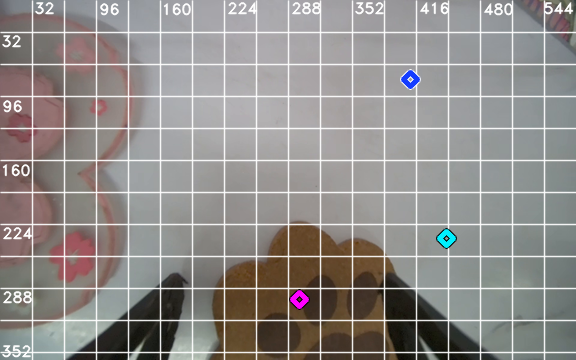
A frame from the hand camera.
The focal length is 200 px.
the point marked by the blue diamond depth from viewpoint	0.13 m
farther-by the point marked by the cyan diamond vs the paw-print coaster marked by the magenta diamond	0.03 m
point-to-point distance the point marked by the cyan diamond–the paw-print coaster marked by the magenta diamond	0.11 m
